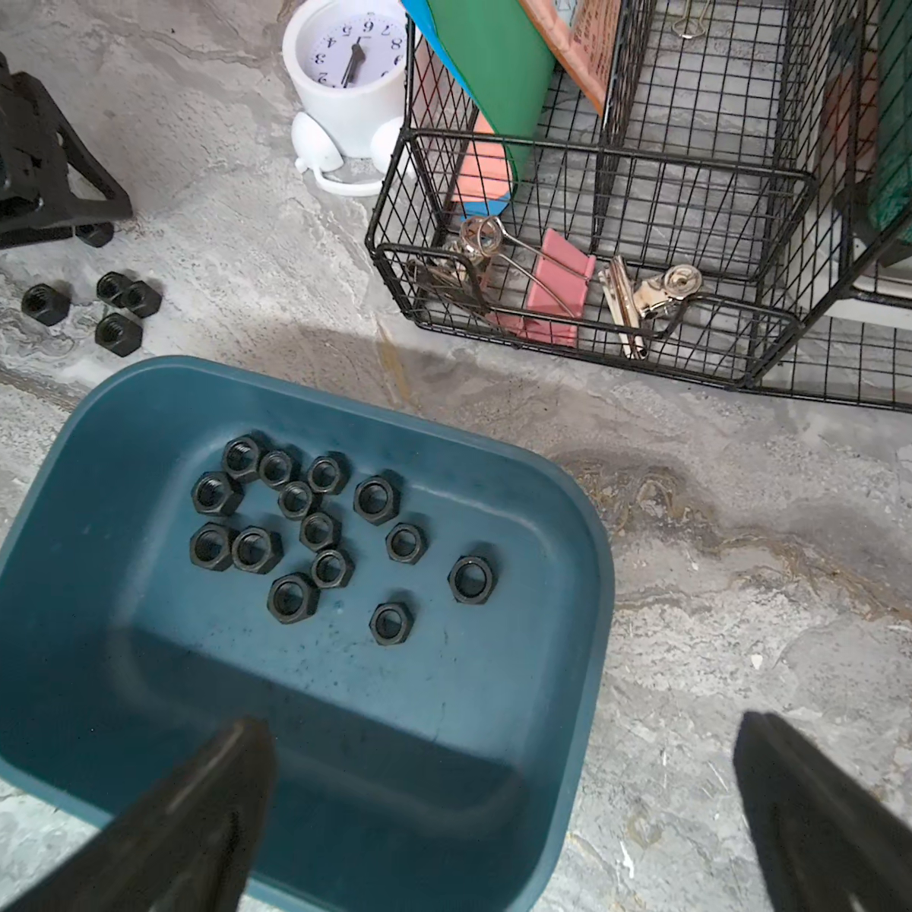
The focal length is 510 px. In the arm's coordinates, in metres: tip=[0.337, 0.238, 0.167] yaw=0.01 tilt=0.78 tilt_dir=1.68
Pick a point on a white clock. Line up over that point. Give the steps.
White clock: at (347, 52)
Going straight down, the gripper lands at: (544, 672)
Gap right in the image ≈ -0.115 m
Gap up in the image ≈ 0.329 m
Image right, in the arm's axes = (cos(yaw), sin(yaw)) = (cos(0.01), sin(0.01)) = (1.000, 0.010)
Image up, in the arm's axes = (-sin(yaw), cos(yaw)) = (-0.010, 1.000)
Move = gap right * image right + gap up * image up = -0.115 * (1.000, 0.010) + 0.329 * (-0.010, 1.000) = (-0.118, 0.328) m
Goal = tip + move = (0.337, 0.238) + (-0.118, 0.328) = (0.219, 0.566) m
Distance to move = sqrt((-0.118)^2 + 0.328^2) = 0.349 m
Lined up already (within 0.02 m)? 0.349 >= 0.02, so no
